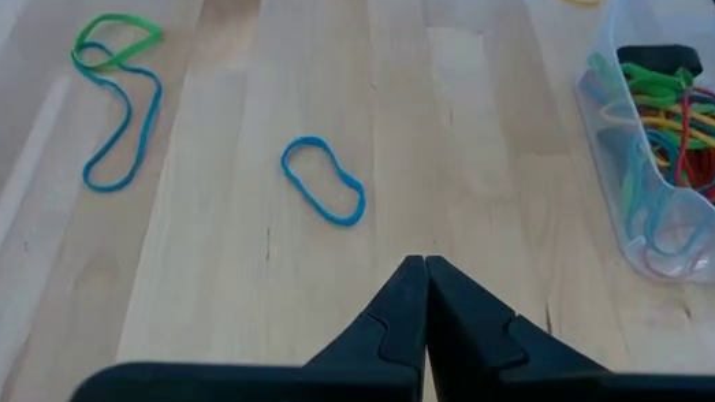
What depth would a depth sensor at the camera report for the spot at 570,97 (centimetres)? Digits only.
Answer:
33.6
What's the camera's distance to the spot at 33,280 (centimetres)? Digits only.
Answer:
25.2
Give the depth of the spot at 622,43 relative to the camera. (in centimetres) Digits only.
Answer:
37.2
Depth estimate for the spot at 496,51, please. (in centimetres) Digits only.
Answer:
35.9
